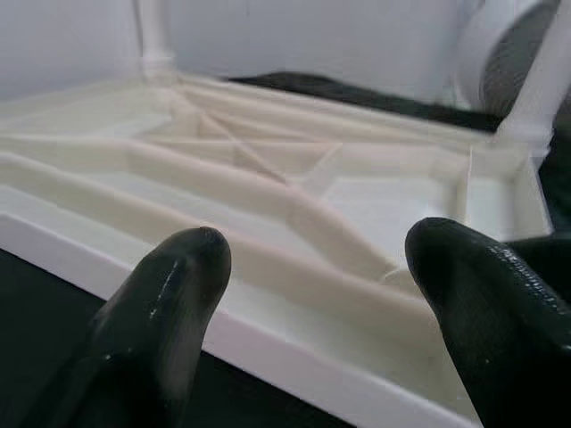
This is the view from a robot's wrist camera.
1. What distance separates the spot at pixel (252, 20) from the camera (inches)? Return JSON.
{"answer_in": 23.7}
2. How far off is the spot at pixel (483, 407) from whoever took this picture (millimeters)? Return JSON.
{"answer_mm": 69}
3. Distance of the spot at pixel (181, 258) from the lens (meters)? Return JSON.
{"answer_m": 0.075}
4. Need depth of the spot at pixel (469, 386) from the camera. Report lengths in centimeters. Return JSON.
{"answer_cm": 7.3}
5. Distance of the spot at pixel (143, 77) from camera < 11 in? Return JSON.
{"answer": false}
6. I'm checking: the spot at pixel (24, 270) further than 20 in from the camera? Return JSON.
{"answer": false}
